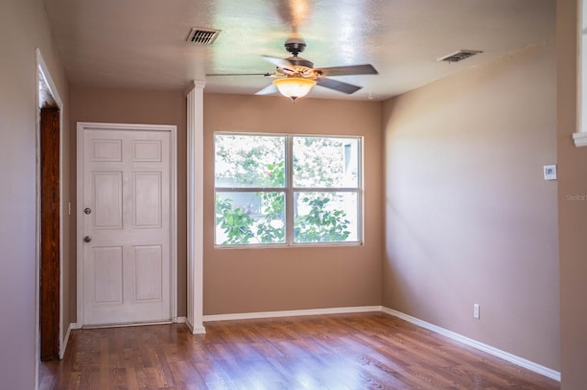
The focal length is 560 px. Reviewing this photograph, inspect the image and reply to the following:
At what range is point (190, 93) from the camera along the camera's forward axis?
565 cm

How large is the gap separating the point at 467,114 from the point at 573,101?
7.39 feet

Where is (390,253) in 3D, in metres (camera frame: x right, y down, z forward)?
(1.12, 0.67, 6.40)

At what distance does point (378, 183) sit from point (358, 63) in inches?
83.2

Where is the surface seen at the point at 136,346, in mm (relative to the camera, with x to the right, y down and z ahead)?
(-1388, 1341, 4932)

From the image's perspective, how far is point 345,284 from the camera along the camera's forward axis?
21.2 feet

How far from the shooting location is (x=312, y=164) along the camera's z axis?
254 inches

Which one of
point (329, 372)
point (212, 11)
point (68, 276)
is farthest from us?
point (68, 276)

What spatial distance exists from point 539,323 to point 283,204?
9.94 ft

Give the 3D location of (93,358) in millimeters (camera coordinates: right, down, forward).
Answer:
(-1621, 1330, 4518)

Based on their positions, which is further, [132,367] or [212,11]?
[132,367]

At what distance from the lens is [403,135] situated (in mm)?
6147

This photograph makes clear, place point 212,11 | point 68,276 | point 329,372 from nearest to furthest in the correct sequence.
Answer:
point 212,11 < point 329,372 < point 68,276

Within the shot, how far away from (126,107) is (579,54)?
4390 millimetres

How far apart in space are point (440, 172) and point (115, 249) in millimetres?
3390

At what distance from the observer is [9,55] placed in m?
2.26

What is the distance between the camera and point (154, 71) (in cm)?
502

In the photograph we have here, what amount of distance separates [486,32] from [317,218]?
313cm

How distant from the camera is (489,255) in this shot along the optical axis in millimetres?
4724

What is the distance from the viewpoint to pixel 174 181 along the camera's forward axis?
5.95 metres

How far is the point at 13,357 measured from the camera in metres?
2.38

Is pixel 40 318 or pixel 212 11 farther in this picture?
pixel 40 318
